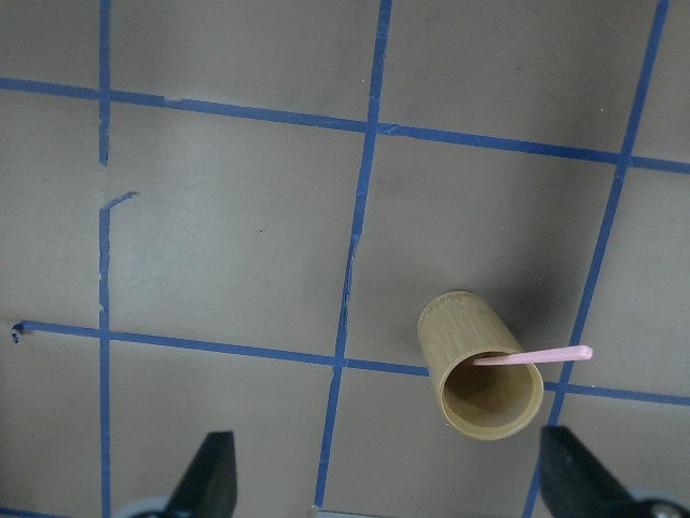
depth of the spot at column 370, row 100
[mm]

455mm

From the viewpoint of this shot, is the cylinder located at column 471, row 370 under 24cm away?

no

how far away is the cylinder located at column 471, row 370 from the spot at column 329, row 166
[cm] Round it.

24cm

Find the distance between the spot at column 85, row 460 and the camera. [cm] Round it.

56cm

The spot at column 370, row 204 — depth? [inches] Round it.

19in

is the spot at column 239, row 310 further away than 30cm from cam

yes

